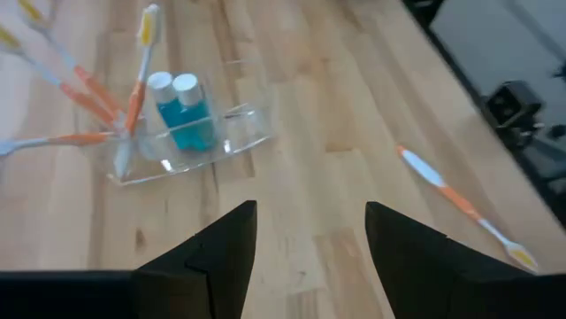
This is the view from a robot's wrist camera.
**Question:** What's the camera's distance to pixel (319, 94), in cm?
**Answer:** ~39.3 cm

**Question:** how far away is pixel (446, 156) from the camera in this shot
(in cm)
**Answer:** ~35.5 cm

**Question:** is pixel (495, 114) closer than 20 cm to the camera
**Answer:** no

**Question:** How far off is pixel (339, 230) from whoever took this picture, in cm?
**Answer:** ~30.3 cm

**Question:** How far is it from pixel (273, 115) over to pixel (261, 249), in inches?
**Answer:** ~6.7 in

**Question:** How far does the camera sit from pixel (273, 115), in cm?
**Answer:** ~37.1 cm

